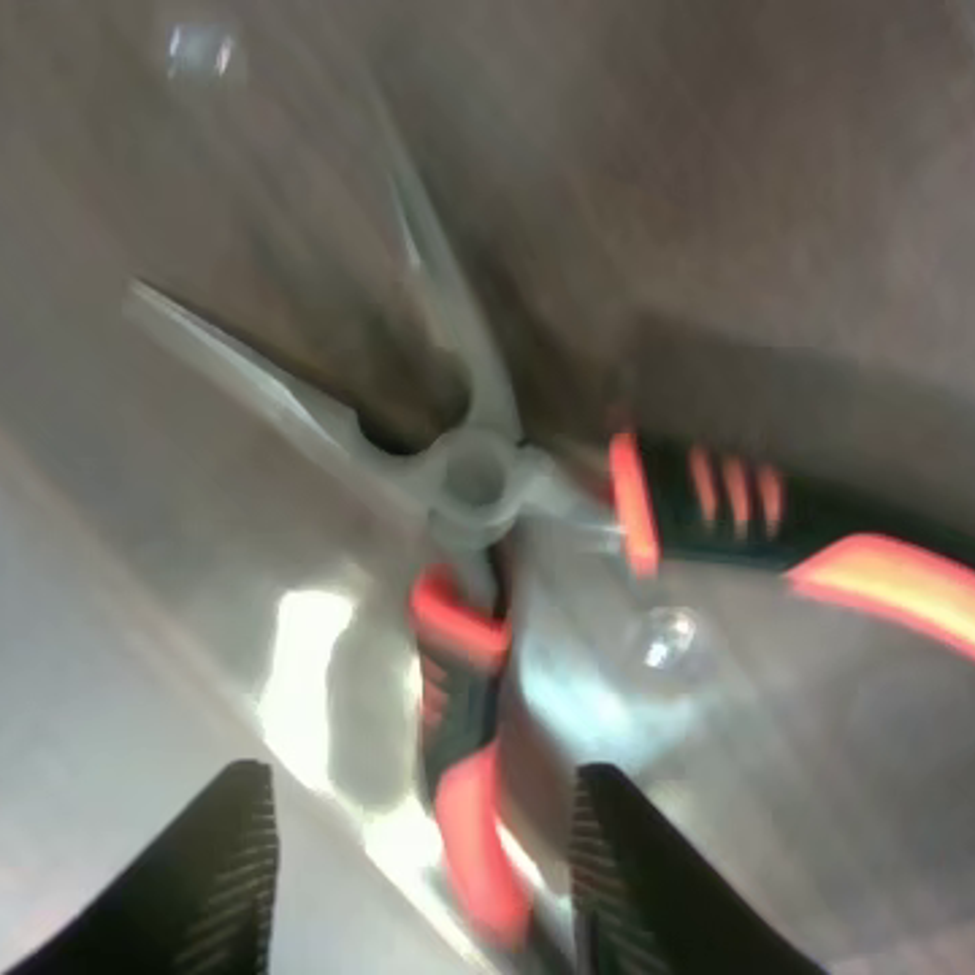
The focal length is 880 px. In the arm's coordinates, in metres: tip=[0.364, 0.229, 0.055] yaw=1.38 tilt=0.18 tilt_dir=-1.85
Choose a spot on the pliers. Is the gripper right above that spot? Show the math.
Pliers: pixel (705, 505)
Going straight down, the gripper lands at: (480, 557)
Error right in the picture ≈ 0.033 m
Error up in the picture ≈ 0.017 m
Picture right, in the arm's axes = (cos(yaw), sin(yaw)) = (cos(1.38), sin(1.38)) = (0.190, 0.982)
Picture up, in the arm's axes = (-sin(yaw), cos(yaw)) = (-0.982, 0.190)
Move = error right × picture right + error up × picture up = 0.033 × (0.190, 0.982) + 0.017 × (-0.982, 0.190) = (-0.010, 0.036) m
Goal = tip + move = (0.364, 0.229) + (-0.010, 0.036) = (0.354, 0.265) m
Length of the move = √((-0.010)² + 0.036²) = 0.037 m
Lined up (within 0.02 m)? 0.037 ≥ 0.02, so no
